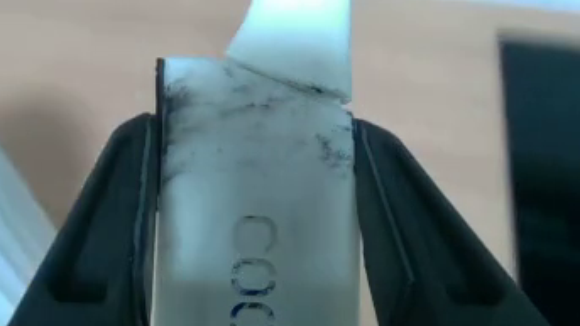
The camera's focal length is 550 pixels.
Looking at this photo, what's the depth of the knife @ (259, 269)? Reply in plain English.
The distance from the camera to the knife @ (259, 269) is 118 mm.
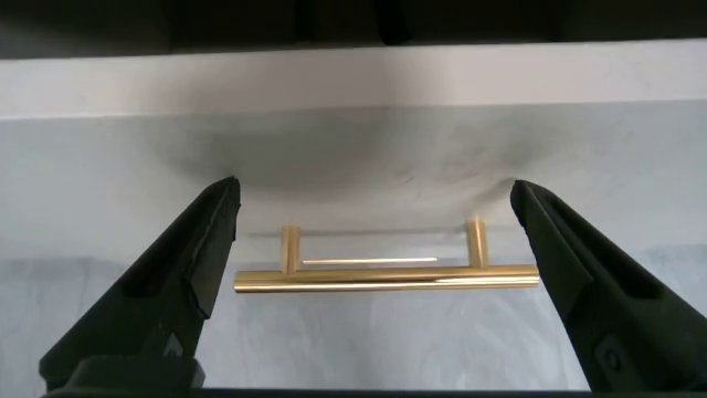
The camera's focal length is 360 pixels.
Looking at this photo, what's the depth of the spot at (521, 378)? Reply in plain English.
The distance from the camera to the spot at (521, 378) is 574 mm.
